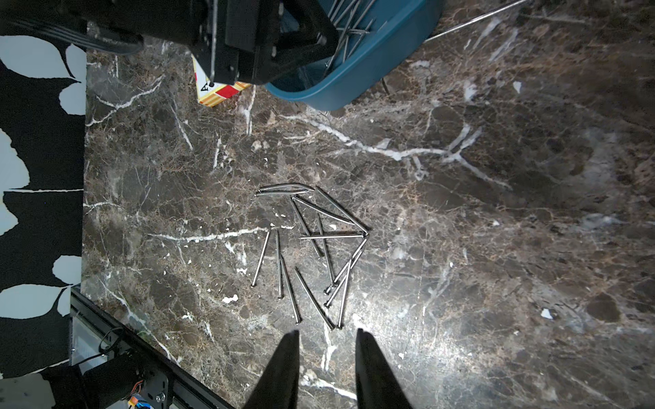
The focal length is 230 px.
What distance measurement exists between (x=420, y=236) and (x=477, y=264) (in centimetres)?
4.6

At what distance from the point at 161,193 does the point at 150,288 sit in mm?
157

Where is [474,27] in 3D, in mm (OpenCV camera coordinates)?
(119, -135, 181)

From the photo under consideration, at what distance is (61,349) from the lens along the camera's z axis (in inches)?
21.58

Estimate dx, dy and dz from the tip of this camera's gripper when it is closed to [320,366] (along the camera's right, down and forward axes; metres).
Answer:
(-0.004, 0.109, 0.156)

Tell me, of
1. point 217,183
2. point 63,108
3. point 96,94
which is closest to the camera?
point 217,183

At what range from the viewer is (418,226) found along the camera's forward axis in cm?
20.3

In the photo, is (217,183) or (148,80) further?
(148,80)

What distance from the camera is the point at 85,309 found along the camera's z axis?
518mm

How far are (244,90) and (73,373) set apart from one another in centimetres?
46.3

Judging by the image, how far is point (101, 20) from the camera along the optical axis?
0.112 m

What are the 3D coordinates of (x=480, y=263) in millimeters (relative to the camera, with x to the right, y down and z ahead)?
(125, 40, 184)

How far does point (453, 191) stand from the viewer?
0.191 metres

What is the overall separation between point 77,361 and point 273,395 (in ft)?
2.597

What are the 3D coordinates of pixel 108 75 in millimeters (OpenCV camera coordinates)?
(-414, -243, 441)

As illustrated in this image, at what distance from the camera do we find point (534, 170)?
167 mm

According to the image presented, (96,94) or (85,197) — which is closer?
(96,94)

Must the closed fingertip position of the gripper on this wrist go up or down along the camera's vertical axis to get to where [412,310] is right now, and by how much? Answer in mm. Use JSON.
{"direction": "down", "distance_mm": 34}

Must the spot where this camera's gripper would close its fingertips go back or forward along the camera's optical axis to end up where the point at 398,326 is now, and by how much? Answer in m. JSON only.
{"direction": "forward", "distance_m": 0.118}

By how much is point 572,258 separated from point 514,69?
13.4cm

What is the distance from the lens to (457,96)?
18.8 cm

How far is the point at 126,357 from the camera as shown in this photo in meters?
0.396

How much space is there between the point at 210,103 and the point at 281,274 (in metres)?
0.231

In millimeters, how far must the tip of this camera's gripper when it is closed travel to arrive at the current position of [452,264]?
145

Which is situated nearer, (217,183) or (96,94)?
(217,183)

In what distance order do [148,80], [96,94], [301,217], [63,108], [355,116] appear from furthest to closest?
[63,108]
[96,94]
[148,80]
[301,217]
[355,116]

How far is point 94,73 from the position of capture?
46.5 cm
